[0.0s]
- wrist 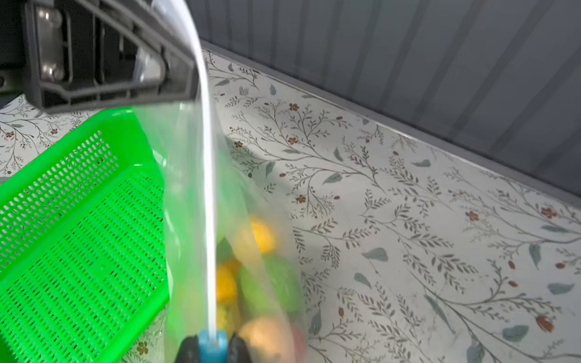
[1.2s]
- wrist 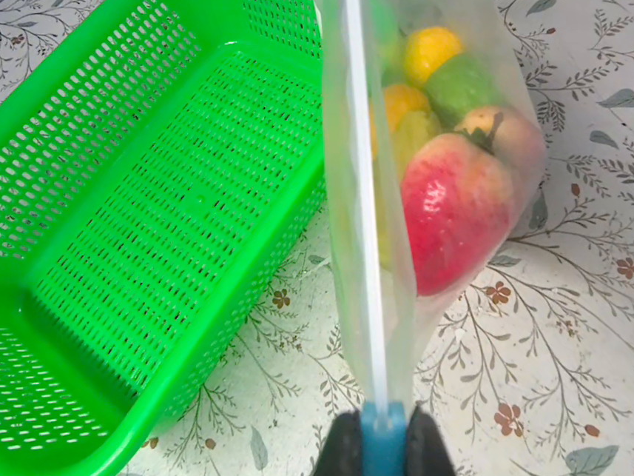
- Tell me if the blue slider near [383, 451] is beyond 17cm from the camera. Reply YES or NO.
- NO
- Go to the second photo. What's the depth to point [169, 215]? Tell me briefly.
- Point [169, 215] appears at a camera distance of 45.3cm.
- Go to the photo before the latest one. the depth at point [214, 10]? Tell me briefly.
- The estimated depth of point [214, 10] from the camera is 64.5cm.
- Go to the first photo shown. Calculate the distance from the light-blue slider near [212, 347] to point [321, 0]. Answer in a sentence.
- The segment joining the light-blue slider near [212, 347] and point [321, 0] has a length of 54.8cm.
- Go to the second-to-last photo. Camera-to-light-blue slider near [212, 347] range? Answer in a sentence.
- From the lens, the light-blue slider near [212, 347] is about 8.4cm away.
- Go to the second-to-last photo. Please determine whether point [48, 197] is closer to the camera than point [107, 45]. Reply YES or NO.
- NO
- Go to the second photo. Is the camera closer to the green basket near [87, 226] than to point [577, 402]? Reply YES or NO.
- NO
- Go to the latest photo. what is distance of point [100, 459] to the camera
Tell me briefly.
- The depth of point [100, 459] is 29.5cm.
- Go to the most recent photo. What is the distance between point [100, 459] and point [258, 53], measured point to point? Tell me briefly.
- Point [100, 459] and point [258, 53] sit about 34.4cm from each other.
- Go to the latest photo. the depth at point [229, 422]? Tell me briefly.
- The range from the camera to point [229, 422] is 38.1cm.
